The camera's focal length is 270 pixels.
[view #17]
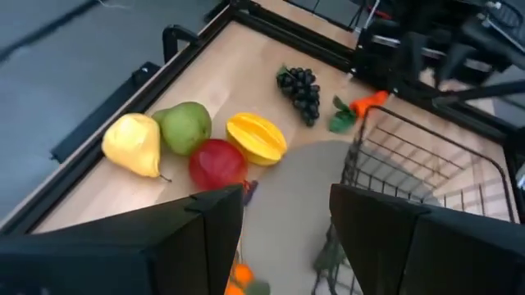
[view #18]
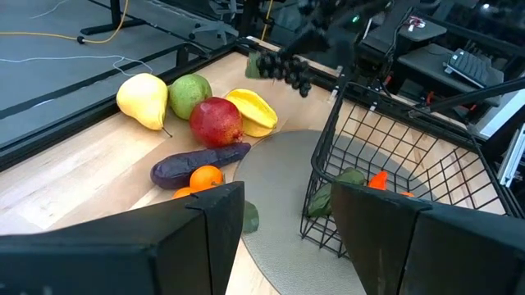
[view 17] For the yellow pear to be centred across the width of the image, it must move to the right.
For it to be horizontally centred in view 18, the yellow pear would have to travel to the right.
